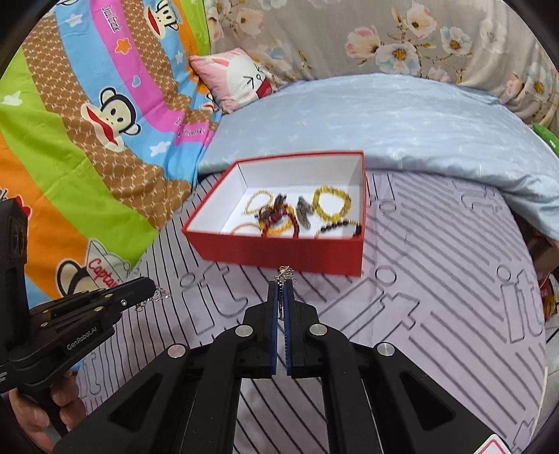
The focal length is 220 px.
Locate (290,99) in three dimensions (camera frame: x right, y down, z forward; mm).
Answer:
(39, -545, 748)

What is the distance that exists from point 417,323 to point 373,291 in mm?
63

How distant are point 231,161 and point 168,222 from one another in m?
0.192

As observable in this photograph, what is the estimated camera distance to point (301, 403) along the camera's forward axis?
0.517 feet

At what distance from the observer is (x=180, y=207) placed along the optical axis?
44.8 centimetres

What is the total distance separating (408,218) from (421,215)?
0.075 ft

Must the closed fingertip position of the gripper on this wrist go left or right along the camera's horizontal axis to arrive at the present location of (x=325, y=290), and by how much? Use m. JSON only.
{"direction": "right", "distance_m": 0.049}

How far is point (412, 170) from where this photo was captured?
32.8 cm

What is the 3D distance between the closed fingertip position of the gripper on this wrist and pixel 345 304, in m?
0.117

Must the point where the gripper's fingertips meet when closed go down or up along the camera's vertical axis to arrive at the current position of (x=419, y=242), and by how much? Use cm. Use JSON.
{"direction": "up", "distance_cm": 2.7}

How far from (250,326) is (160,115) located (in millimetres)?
740

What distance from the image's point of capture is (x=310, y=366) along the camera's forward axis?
6.4 cm

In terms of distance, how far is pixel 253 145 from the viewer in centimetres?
48.2

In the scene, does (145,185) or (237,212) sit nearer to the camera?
(237,212)

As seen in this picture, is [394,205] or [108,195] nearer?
[394,205]

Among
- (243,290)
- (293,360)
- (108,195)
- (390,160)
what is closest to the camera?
(293,360)

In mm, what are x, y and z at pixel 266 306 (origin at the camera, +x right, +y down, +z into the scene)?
(-7, 34, 98)

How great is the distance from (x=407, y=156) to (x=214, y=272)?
1.222ft

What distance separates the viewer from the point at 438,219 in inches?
9.83

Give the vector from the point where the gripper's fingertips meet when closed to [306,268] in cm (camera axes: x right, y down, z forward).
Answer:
(2.9, 0.2, 11.9)

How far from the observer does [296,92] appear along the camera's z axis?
820mm

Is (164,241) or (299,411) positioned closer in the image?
(299,411)

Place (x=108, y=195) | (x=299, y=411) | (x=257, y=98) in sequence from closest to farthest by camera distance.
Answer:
1. (x=299, y=411)
2. (x=108, y=195)
3. (x=257, y=98)

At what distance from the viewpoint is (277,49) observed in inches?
31.28

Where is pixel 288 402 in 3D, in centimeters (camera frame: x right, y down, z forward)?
(0.7, 15.9, 16.0)

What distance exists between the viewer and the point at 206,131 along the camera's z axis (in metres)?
0.588

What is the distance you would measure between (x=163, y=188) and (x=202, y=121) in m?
0.296
